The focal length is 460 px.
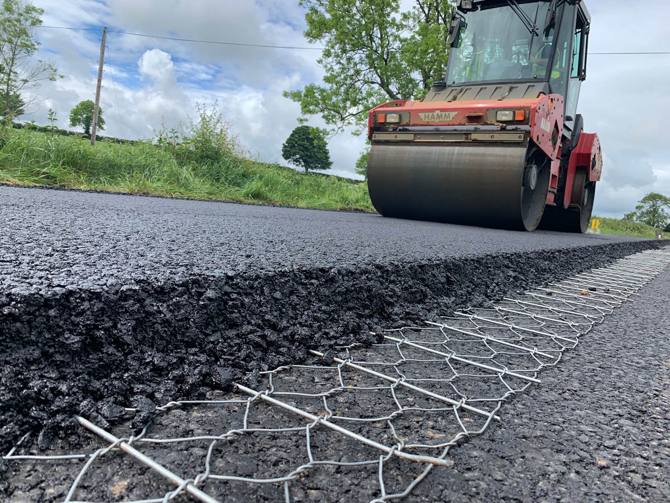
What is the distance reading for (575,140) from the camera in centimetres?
707

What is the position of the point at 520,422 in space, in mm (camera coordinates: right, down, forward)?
(458, 423, 1126)

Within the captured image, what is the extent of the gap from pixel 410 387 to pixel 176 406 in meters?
0.63

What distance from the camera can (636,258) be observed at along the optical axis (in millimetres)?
6156

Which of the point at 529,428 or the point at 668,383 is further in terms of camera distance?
the point at 668,383

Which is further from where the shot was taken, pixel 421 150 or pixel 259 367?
pixel 421 150

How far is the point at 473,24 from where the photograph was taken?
20.1ft

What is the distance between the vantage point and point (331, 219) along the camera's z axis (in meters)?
4.86

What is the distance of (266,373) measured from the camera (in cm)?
131

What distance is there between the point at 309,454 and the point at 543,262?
10.0 ft

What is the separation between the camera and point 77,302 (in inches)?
43.1

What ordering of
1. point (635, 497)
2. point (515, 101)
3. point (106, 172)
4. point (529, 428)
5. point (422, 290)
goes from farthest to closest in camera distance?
point (106, 172) → point (515, 101) → point (422, 290) → point (529, 428) → point (635, 497)

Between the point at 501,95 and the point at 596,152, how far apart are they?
2.70 meters

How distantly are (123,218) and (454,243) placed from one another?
7.28 ft

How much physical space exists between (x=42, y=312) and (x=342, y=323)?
3.17 ft

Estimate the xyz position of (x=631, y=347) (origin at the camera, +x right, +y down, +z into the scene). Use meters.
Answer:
(1.18, 0.38, 1.81)

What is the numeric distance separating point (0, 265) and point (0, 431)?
1.90ft

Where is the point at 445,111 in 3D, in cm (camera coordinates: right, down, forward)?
(130, -164, 533)

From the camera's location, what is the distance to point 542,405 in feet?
4.04

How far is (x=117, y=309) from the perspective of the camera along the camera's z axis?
3.79 feet

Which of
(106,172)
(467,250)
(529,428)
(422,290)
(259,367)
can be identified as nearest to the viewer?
(529,428)

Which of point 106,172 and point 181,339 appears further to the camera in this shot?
point 106,172

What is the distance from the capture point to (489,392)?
1.32 metres
